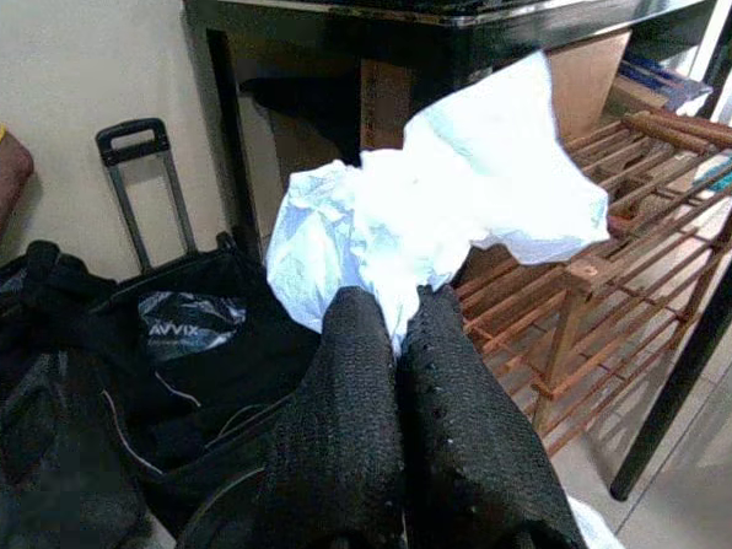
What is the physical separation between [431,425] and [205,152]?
1212 mm

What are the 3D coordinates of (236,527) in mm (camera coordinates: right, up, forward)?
(-156, -304, 591)

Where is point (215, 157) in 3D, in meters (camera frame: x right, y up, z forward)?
(-0.367, 0.284, 1.188)

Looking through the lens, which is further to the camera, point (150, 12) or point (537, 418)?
point (150, 12)

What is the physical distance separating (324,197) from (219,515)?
0.556 m

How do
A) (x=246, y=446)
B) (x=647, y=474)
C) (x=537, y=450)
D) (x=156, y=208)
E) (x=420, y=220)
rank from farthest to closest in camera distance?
(x=156, y=208) → (x=647, y=474) → (x=246, y=446) → (x=420, y=220) → (x=537, y=450)

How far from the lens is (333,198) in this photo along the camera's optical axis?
0.108 m

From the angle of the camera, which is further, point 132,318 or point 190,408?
point 132,318

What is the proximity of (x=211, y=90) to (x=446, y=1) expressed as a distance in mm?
645

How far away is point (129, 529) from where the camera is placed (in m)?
0.614

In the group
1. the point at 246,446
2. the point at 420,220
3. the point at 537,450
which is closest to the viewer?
the point at 537,450

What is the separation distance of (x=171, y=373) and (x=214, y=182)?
58.9 centimetres

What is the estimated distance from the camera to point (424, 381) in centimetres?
7.0

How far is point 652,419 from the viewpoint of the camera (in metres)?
0.687

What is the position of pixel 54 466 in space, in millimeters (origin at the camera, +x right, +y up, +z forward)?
(-480, -295, 749)

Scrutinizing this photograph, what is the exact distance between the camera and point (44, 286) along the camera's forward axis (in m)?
0.839

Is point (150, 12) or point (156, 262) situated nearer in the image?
point (150, 12)

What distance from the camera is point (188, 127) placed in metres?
1.116

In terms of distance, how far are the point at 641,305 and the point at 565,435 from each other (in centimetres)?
34.0

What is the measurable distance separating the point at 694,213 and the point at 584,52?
1.136 feet

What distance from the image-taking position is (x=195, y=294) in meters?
0.981

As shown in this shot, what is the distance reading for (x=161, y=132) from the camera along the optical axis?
1.030 m

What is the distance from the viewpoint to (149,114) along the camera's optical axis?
1.048m
